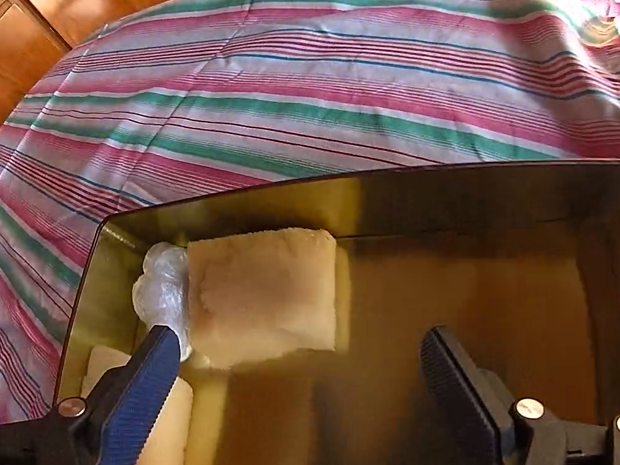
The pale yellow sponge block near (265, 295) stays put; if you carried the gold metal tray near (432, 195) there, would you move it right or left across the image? Left.
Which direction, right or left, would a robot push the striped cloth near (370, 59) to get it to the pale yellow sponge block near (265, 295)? Left.
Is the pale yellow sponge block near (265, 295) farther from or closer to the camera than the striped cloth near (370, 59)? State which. Closer.
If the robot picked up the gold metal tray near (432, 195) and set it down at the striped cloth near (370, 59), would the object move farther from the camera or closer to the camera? Farther.
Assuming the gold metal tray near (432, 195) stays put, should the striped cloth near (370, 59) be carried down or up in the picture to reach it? Down.
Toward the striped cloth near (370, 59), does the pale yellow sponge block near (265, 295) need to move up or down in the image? Up.
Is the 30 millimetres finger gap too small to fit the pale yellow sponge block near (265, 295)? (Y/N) Y.
